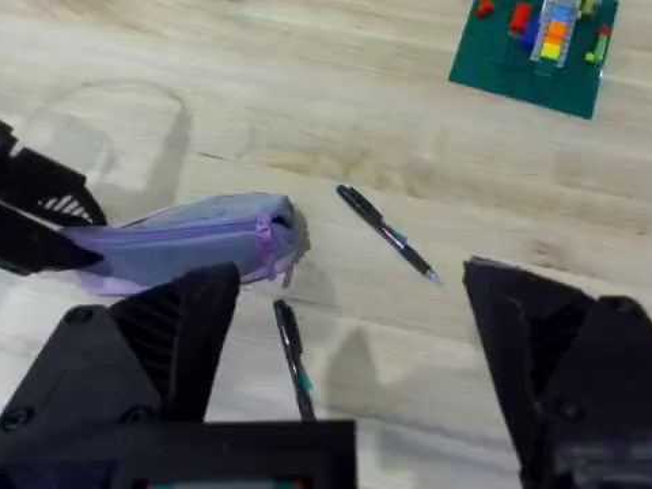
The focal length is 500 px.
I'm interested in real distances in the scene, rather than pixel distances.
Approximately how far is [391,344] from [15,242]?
332 mm

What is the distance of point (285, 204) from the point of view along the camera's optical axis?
1.508 feet

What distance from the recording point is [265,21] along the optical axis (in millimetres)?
587

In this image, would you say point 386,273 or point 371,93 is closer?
point 386,273

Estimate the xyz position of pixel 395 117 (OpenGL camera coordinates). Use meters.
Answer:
(0.077, 0.140, -0.543)

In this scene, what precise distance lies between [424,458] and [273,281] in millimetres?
219

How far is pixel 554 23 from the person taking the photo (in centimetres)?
47.8

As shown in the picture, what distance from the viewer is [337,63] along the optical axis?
565 millimetres

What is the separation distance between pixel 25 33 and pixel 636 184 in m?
0.716

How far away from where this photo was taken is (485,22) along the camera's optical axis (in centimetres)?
56.0

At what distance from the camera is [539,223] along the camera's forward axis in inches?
19.68

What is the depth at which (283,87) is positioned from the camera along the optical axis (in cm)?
56.3

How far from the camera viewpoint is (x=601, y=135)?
20.46 inches

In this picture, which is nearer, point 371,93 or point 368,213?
point 368,213

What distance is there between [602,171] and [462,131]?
0.497 ft

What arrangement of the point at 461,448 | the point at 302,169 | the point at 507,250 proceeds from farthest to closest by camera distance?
the point at 302,169 > the point at 507,250 > the point at 461,448

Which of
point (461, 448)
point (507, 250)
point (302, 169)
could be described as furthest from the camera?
point (302, 169)

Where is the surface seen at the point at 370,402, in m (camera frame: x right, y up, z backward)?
(0.042, -0.149, -0.469)

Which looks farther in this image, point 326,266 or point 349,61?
point 349,61

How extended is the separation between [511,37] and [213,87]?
34.2 centimetres

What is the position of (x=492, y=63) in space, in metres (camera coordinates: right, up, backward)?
(0.187, 0.204, -0.547)

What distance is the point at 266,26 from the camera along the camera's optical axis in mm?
585

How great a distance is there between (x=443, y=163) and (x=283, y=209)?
0.615ft
